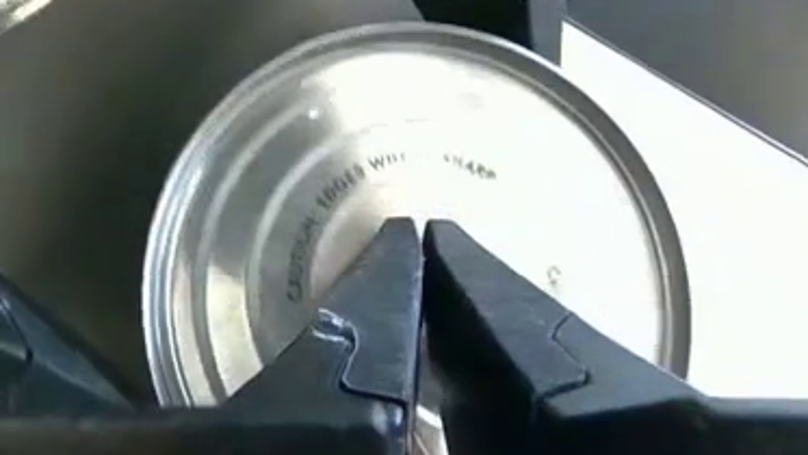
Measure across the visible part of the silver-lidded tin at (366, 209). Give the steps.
True size ≈ 8.5 cm
Edge pixels: (152, 223), (656, 191)
Apparent size = √((656 - 152)² + (223 - 191)²) = 505 px
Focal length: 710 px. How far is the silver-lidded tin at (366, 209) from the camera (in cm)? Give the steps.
Depth = focal length · true size / apparent size = 710 · 8.5 / 505 = 12.0 cm
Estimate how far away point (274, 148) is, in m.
0.116
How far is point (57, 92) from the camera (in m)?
0.170
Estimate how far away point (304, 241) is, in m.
0.114
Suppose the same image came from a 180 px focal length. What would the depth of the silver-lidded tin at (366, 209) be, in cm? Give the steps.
Depth = focal length · true size / apparent size = 180 · 8.5 / 505 = 3.0 cm
